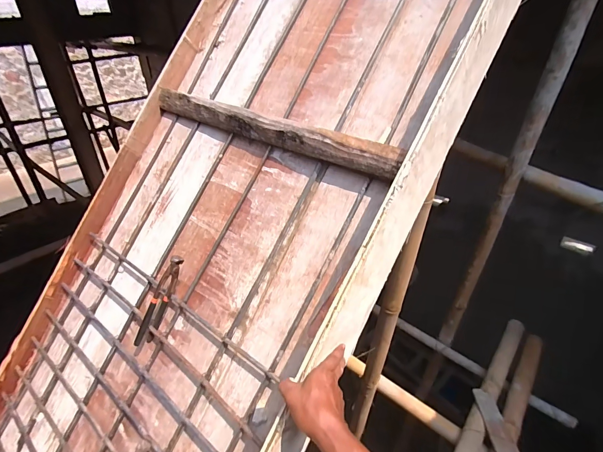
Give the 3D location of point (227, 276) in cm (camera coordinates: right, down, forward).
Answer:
(-16.8, 11.5, 75.6)

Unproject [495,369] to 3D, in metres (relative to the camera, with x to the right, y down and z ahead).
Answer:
(0.972, 0.721, 1.675)

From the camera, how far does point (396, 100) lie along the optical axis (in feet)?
2.29

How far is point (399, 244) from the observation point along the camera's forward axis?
0.62 metres

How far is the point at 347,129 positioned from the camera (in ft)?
2.40

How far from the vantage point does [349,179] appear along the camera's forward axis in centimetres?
68.6

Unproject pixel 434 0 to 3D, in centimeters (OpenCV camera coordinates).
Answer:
(29.8, -50.4, 74.6)

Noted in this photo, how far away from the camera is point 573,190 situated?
128.1 cm

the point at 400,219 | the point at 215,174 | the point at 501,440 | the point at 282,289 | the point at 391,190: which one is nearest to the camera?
the point at 391,190

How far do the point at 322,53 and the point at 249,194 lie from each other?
1.320ft

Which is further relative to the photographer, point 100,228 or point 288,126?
point 100,228

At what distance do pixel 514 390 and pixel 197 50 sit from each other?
6.524 ft

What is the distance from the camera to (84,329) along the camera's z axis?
3.013ft

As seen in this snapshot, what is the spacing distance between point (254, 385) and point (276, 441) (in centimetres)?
18.7

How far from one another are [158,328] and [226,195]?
0.35m

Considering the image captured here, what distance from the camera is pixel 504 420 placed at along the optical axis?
4.844 ft

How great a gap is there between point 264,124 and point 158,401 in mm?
671

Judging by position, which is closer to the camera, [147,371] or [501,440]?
[147,371]

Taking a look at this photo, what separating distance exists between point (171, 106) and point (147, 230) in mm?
393

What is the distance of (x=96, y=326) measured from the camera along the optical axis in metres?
0.89

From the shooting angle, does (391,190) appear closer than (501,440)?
Yes

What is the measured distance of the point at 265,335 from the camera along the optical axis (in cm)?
66.8

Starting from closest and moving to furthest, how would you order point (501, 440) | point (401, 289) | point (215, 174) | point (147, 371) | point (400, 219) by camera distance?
point (400, 219) → point (147, 371) → point (215, 174) → point (401, 289) → point (501, 440)
